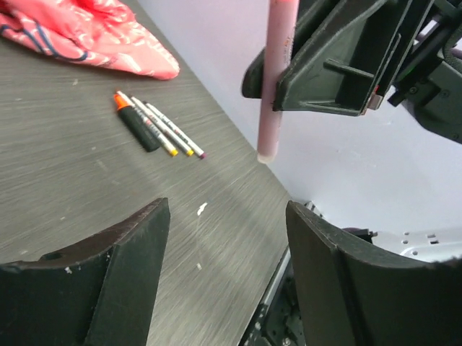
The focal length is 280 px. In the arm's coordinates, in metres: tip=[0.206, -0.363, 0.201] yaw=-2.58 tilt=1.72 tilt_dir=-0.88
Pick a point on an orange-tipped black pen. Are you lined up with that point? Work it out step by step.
Orange-tipped black pen: at (127, 114)
Where the gripper would land if it went straight down: (85, 319)
Offset right in the picture ≈ -0.056 m, ignoring height (the point only appears right of the landing spot because of the viewpoint)
Offset up in the picture ≈ 0.257 m
Picture right, in the arm's axes = (cos(yaw), sin(yaw)) = (cos(-2.58), sin(-2.58)) = (-0.846, -0.533)
Picture up, in the arm's axes = (-sin(yaw), cos(yaw)) = (0.533, -0.846)
Move = offset right · picture right + offset up · picture up = -0.056 · (-0.846, -0.533) + 0.257 · (0.533, -0.846) = (0.184, -0.188) m
Goal = tip + move = (0.206, -0.363) + (0.184, -0.188) = (0.390, -0.551) m
Length of the move = √(0.184² + (-0.188)²) = 0.263 m
Lined up (within 0.02 m)? 0.263 ≥ 0.02, so no
